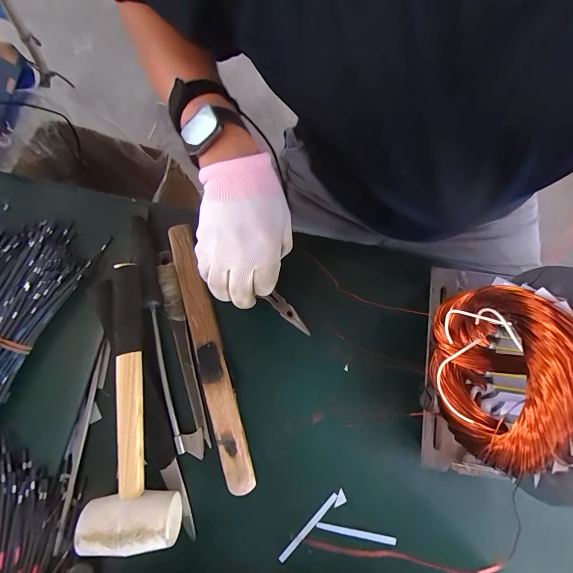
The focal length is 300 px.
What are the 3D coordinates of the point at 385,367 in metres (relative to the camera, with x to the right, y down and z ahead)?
(0.111, 0.091, 0.334)

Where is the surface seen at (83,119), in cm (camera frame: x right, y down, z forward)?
(-54.0, -44.6, 79.1)

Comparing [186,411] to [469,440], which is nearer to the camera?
[469,440]

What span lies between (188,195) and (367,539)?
0.802m

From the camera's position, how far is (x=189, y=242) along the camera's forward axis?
1.072 ft

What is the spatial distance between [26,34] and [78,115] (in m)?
0.192

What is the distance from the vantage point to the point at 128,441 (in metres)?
0.274

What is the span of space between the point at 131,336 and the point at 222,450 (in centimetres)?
14.3

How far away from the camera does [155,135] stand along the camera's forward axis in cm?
135.6

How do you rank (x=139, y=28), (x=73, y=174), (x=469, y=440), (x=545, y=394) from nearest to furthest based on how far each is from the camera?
(x=545, y=394)
(x=469, y=440)
(x=139, y=28)
(x=73, y=174)

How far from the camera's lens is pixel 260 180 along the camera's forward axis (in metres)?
0.275

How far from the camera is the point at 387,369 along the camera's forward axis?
13.15 inches

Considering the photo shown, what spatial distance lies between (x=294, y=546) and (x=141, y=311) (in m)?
0.279

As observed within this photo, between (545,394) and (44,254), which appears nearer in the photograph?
(545,394)

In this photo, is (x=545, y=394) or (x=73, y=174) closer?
(x=545, y=394)

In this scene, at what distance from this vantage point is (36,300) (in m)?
0.302

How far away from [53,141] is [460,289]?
1003 millimetres

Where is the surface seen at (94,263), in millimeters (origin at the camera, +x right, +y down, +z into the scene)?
(-214, -25, 330)

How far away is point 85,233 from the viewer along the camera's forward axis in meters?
0.347

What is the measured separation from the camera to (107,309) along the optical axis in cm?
29.6

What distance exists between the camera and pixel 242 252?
26.5 cm

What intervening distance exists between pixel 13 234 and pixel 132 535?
12.73 inches

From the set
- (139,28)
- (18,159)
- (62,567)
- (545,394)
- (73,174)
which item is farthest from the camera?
(73,174)
